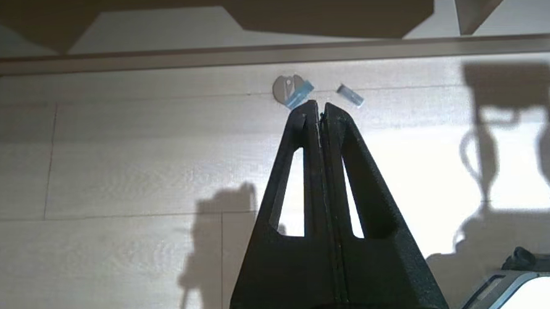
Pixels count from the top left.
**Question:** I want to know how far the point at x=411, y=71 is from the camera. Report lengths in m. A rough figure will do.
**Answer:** 0.69

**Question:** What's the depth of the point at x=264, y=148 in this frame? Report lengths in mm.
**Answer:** 675

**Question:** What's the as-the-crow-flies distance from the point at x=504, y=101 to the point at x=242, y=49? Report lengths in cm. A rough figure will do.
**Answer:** 45

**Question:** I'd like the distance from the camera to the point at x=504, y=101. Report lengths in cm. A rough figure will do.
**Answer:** 67

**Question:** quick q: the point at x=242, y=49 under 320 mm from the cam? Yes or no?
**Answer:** no

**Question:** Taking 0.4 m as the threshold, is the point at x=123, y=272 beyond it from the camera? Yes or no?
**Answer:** yes

